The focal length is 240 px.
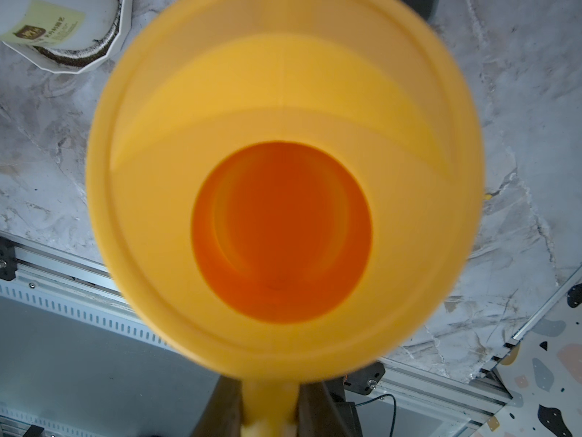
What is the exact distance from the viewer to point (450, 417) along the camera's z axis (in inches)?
18.01

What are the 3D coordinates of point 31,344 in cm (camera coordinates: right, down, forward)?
(-48.8, 22.1, 41.8)

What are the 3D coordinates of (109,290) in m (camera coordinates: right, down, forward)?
(-0.292, 0.107, 0.367)

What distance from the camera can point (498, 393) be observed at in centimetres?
43.9

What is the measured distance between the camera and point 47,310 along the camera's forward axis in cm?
38.5

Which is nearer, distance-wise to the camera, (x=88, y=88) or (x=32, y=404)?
(x=88, y=88)

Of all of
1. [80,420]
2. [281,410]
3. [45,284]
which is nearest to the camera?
[281,410]

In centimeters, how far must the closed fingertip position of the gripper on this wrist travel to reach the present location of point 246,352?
4.4

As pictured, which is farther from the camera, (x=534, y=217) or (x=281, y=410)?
(x=534, y=217)

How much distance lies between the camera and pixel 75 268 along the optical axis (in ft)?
1.15

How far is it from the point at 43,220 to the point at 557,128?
636 millimetres

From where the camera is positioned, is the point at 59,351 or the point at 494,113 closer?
the point at 494,113

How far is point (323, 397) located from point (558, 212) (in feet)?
1.29

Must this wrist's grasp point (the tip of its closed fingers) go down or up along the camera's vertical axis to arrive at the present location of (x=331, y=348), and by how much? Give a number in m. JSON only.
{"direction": "up", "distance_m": 0.022}

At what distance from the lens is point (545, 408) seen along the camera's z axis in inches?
15.58

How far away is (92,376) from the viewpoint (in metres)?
0.45

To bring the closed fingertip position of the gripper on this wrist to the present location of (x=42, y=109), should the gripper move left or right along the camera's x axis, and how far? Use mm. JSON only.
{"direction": "left", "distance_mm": 289}

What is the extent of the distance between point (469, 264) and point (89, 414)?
76.6cm

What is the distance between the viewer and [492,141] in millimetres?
280

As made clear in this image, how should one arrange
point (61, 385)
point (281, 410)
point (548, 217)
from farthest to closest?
point (61, 385) → point (548, 217) → point (281, 410)

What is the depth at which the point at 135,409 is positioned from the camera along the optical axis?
48.2cm

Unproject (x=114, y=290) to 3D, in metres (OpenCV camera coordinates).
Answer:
(-0.283, 0.108, 0.368)

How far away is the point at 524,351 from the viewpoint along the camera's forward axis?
43.7cm

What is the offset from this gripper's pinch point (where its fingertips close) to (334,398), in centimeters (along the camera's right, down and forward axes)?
(6.5, 17.4, 23.9)

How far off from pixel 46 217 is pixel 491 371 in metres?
0.76

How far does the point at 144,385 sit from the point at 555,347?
0.69 metres

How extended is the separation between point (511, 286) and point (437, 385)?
0.20 meters
